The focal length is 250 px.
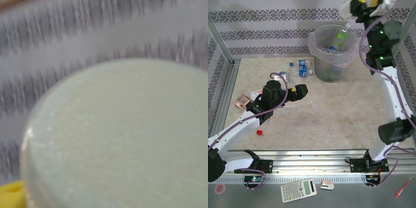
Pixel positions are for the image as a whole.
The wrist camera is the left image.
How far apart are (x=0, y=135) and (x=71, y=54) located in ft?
0.812

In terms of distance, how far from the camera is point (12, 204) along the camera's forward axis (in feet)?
0.242

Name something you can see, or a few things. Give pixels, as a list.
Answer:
- round white cap [157, 155]

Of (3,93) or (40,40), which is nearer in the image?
(40,40)

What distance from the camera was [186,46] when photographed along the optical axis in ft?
1.345

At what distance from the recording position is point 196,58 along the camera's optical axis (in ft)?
1.322

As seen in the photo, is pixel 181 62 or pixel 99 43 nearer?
pixel 181 62

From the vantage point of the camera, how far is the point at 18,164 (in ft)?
1.848

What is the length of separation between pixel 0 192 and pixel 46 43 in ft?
1.604

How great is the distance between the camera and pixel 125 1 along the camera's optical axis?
1.502 ft

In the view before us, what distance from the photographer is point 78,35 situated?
0.503 meters

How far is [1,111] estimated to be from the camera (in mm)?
588

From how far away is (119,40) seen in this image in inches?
18.25

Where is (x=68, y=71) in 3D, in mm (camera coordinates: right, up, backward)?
(-70, 65, -512)

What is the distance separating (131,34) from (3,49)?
30.9cm

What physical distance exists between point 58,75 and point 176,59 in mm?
239

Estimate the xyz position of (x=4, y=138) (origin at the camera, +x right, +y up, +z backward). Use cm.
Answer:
(-21.8, -7.6, -58.3)

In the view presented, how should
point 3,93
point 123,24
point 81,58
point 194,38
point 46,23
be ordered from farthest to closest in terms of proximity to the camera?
point 3,93, point 46,23, point 81,58, point 123,24, point 194,38
